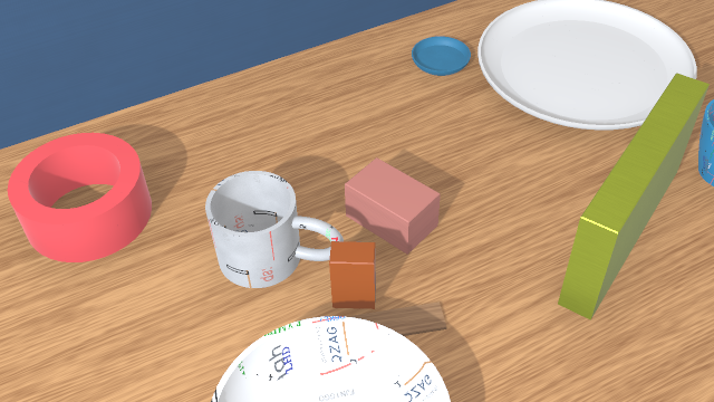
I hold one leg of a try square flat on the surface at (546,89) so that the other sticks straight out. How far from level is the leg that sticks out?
Around 90°.

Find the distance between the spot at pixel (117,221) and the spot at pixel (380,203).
Around 21.8cm.

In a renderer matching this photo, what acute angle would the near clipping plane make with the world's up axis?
Around 47°.

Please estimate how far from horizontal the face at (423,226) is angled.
Around 90°.

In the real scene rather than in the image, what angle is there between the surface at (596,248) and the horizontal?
Around 90°.

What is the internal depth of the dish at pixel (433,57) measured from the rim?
Around 0.8cm.

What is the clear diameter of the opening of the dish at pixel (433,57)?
Around 5.9cm.

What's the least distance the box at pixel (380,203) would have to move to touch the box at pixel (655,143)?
Around 12.1cm.

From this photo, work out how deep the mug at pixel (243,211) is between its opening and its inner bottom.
Around 5.8cm.

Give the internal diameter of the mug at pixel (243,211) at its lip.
Around 6.3cm.

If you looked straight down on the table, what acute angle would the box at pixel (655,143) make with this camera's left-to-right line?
Around 56°.

